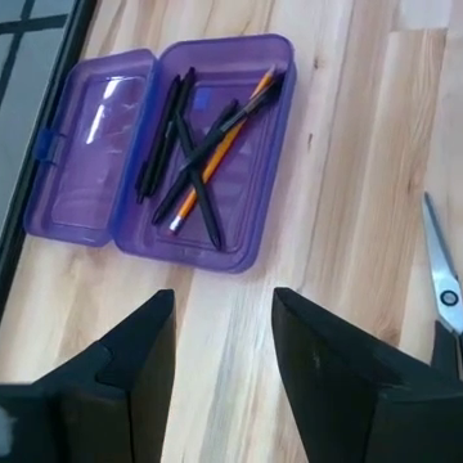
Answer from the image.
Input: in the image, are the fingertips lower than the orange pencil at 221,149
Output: Yes
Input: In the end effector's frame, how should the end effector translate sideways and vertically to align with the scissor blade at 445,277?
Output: Right by 17.2 centimeters, down by 7.3 centimeters
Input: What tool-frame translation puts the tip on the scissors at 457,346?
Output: Right by 17.2 centimeters, down by 11.2 centimeters, forward by 14.3 centimeters
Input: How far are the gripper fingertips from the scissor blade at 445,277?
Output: Roughly 25.3 centimeters
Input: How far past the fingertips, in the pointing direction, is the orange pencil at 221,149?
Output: Roughly 29.8 centimeters
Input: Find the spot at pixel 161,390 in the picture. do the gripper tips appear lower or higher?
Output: Higher
